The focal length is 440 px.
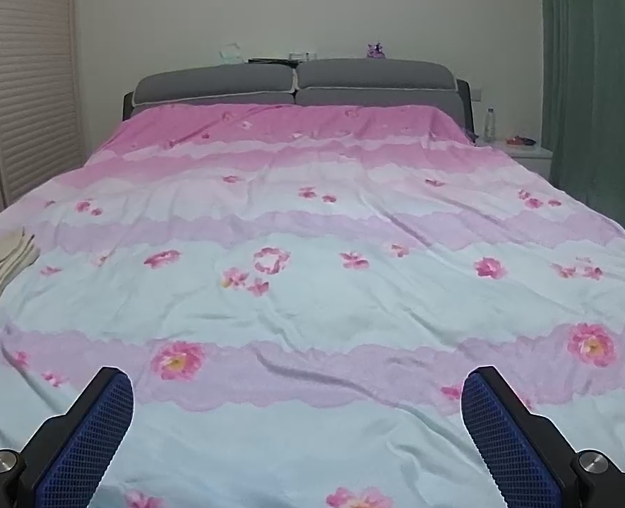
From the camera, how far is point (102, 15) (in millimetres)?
2208

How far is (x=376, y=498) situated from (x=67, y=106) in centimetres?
271.1

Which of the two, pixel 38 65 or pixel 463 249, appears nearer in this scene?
pixel 463 249

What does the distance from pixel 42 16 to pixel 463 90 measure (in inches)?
95.09

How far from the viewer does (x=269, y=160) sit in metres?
1.345

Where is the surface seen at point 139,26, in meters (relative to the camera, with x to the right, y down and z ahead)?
(-1.049, -1.391, 2.262)

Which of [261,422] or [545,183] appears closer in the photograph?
[261,422]

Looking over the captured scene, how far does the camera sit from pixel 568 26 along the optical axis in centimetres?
183.5

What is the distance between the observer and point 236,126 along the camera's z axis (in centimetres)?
174.3

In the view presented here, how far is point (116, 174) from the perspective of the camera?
1337mm

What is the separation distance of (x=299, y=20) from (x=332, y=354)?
227.7 centimetres

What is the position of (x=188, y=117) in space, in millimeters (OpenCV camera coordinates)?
(-544, -599, 1805)

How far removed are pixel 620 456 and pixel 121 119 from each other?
2.829 m

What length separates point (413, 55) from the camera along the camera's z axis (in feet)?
7.714

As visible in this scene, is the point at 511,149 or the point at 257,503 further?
the point at 511,149

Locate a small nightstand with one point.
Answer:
[522, 154]

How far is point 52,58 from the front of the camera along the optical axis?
79.11 inches

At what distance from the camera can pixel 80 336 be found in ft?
1.920
